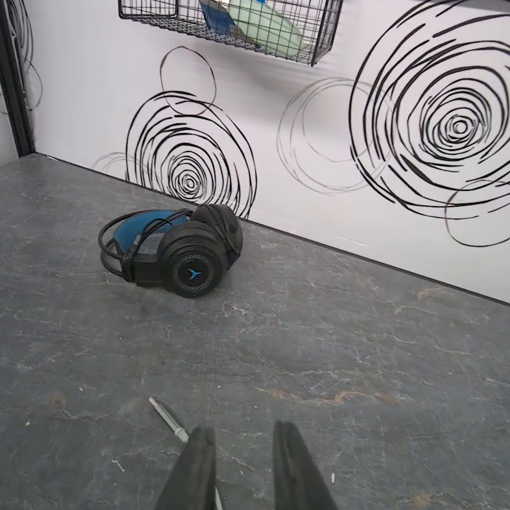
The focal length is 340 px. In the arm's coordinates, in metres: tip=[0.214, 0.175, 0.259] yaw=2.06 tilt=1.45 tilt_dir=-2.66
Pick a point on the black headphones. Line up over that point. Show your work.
Black headphones: pixel (174, 248)
Where the gripper would land: below the image
Error right in the image ≈ -0.068 m
Error up in the image ≈ 0.318 m
Image right, in the arm's axes = (cos(yaw), sin(yaw)) = (cos(2.06), sin(2.06)) = (-0.470, 0.883)
Image up, in the arm's axes = (-sin(yaw), cos(yaw)) = (-0.883, -0.470)
Move = error right × image right + error up × image up = -0.068 × (-0.470, 0.883) + 0.318 × (-0.883, -0.470) = (-0.249, -0.210) m
Goal = tip + move = (0.214, 0.175) + (-0.249, -0.210) = (-0.035, -0.035) m
Distance to move = √((-0.249)² + (-0.210)²) = 0.326 m
Already lined up (within 0.02 m)? 0.326 ≥ 0.02, so no
